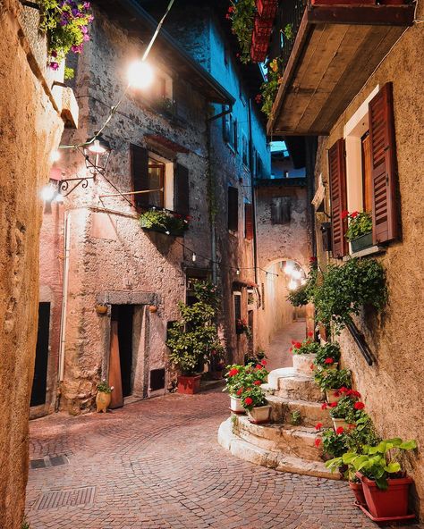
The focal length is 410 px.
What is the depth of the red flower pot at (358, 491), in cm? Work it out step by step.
Edges: (354, 481), (360, 504)
True size ≈ 24.5 cm
Size in pixels = √((360 − 354)² + (504 − 481)²) = 24 px
Depth = focal length × true size ÷ size in pixels = 410 × 24.5 ÷ 24 = 418.5 cm
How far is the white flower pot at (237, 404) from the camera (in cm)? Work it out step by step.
Edges: (235, 395), (235, 413)
True size ≈ 29.2 cm
Size in pixels = 413 − 395 = 18 px
Depth = focal length × true size ÷ size in pixels = 410 × 29.2 ÷ 18 = 665.1 cm
